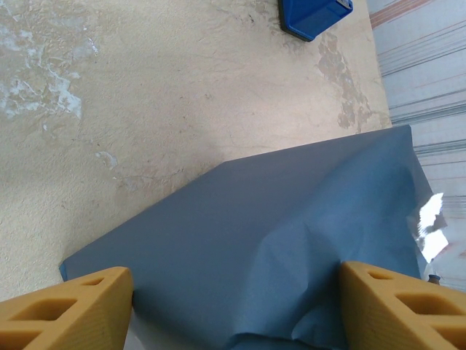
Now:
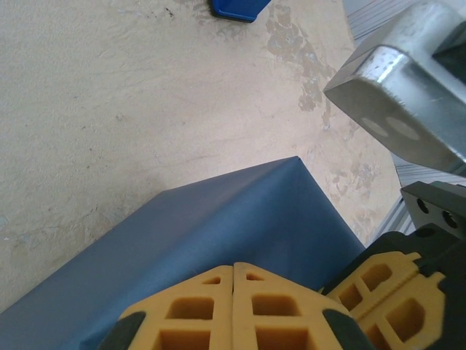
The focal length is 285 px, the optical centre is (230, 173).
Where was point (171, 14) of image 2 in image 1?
[252, 21]
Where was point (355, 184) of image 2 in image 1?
hidden
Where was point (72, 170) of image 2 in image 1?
[168, 132]
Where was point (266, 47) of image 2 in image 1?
[317, 66]
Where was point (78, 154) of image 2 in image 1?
[174, 119]
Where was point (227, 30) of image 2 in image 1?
[290, 44]
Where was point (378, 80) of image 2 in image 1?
moved
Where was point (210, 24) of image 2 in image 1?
[279, 36]
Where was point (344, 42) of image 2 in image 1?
[374, 76]
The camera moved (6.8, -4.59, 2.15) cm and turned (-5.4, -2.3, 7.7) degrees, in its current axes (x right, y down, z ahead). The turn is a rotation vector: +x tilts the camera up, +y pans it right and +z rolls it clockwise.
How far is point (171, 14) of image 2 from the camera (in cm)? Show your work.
Match in image 1: (252, 21)
Lens distortion: small
Without the rotation = (252, 21) rotated by (5.4, 2.3, -7.7) degrees = (241, -18)
Shift in x = 241 - 171 = 70 px
Pixels from centre = 241 - 230 = 11 px
Depth = (focal length * move right - pixels from centre * move ahead) / shift = (285 * 6.8 - 11 * 2.15) / 70 = (1938 - 23.65) / 70 = 1914.35 / 70 = 27.3 cm
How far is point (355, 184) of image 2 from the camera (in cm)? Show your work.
Match in image 1: hidden, so can't triangulate
Depth ~ 44.5 cm
